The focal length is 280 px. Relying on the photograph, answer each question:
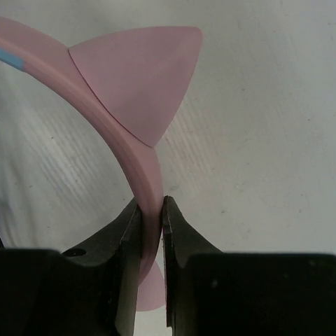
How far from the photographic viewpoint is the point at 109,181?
20.7 centimetres

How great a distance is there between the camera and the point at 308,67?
20.6 centimetres

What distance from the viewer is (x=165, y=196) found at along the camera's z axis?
0.481ft

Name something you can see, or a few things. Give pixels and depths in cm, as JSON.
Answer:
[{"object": "pointed pink ear", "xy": [144, 77], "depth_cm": 10.8}, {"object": "pink headband", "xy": [120, 137], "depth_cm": 10.7}]

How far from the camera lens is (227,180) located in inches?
8.63

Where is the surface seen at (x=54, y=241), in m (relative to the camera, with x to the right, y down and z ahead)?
(-0.089, 0.058, 0.213)

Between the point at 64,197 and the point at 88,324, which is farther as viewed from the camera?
the point at 64,197

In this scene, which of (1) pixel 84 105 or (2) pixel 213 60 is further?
(2) pixel 213 60

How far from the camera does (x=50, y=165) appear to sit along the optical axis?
0.199 meters

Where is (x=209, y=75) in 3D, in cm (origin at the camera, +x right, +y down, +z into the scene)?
(2.9, -6.6, 19.8)

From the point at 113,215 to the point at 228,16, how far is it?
16.7cm

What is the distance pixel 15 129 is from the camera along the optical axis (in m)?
0.190

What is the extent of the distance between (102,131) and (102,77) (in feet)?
0.067

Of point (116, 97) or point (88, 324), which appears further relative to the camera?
point (116, 97)

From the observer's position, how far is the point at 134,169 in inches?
4.40

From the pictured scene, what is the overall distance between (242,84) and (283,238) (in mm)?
137

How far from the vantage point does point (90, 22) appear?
0.592 feet

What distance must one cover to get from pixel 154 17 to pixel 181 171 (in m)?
0.110
